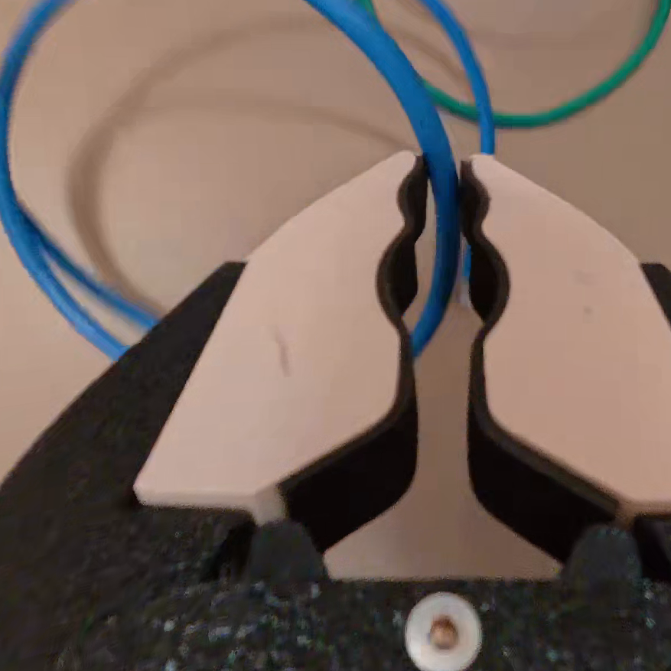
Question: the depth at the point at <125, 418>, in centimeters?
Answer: 8.0

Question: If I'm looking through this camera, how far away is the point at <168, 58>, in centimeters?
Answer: 25.3

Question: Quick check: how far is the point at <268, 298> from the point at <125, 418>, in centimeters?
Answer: 2.3

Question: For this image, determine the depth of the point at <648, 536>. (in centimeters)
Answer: 6.1

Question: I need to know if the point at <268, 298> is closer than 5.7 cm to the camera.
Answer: No.

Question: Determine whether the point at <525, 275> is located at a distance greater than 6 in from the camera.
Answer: No.

